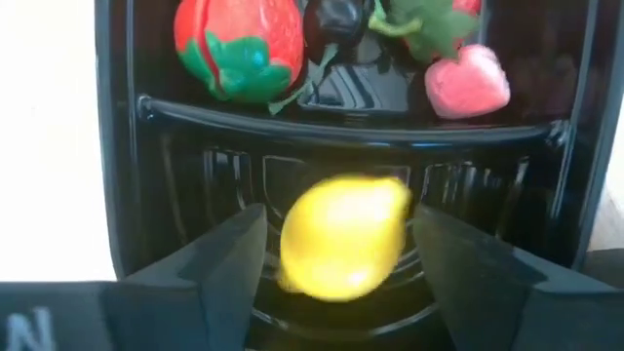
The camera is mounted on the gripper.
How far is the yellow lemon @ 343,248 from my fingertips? 0.6 cm
